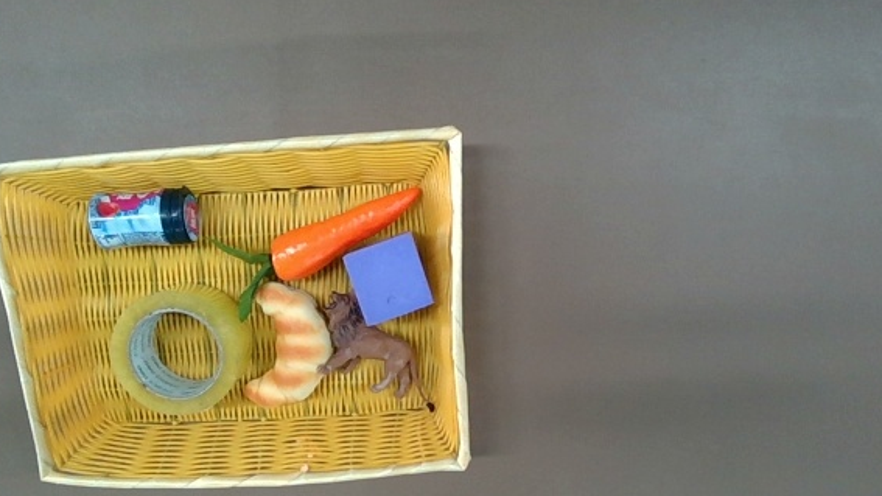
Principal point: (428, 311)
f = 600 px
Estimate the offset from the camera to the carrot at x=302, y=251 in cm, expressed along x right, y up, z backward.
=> [-10.8, 5.2, -51.8]
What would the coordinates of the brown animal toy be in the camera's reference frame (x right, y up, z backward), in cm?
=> [-6.4, -2.6, -53.6]
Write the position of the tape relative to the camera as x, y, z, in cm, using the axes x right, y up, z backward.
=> [-23.5, -7.0, -53.3]
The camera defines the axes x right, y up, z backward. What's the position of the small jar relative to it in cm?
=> [-22.1, 7.9, -49.6]
